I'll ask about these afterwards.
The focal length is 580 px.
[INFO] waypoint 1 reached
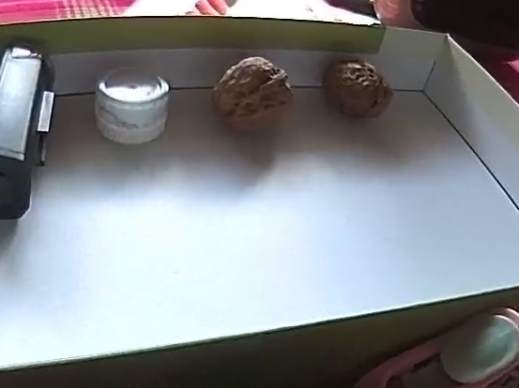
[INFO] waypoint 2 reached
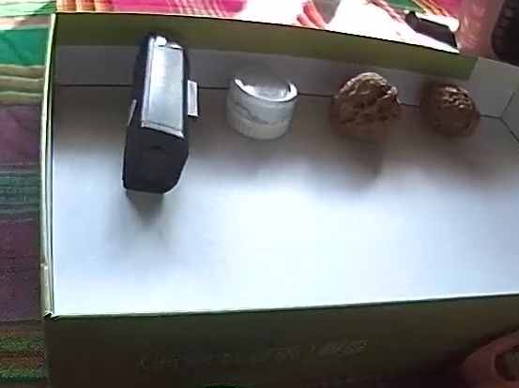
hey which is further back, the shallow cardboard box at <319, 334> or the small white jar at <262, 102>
the small white jar
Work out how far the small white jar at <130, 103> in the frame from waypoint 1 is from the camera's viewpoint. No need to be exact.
8 in
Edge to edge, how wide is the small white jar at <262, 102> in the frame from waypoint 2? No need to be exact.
1 in
